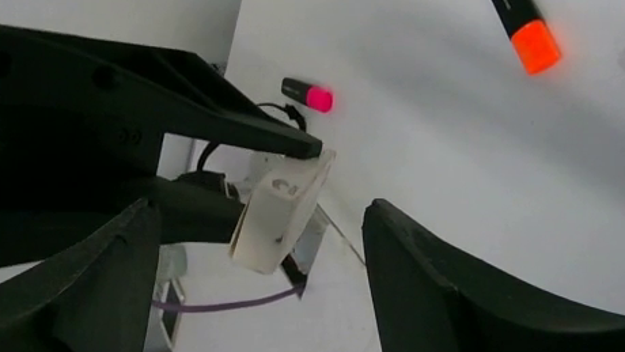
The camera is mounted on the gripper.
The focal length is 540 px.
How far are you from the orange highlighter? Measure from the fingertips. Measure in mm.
322
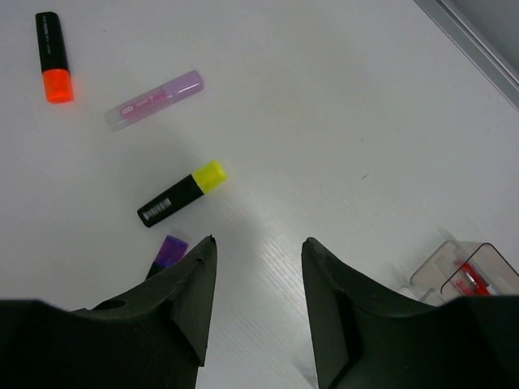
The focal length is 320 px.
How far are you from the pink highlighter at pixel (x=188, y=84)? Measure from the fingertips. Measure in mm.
280
